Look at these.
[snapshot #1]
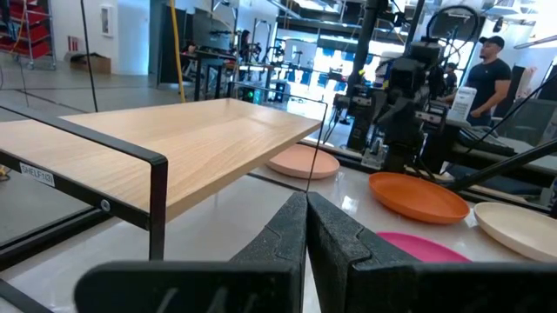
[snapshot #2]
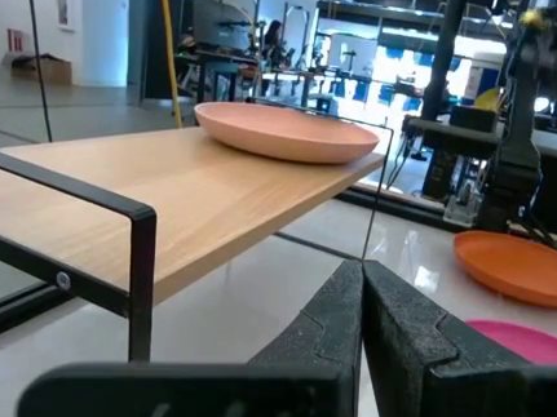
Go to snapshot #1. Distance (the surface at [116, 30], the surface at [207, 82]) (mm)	2633
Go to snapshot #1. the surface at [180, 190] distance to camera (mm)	208
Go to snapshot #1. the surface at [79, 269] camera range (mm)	290
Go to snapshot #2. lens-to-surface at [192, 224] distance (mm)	254
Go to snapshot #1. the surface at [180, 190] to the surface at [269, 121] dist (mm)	253
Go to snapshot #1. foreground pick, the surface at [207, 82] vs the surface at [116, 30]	surface at [207, 82]
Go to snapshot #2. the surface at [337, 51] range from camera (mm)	4453
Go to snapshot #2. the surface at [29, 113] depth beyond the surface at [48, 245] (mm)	3951
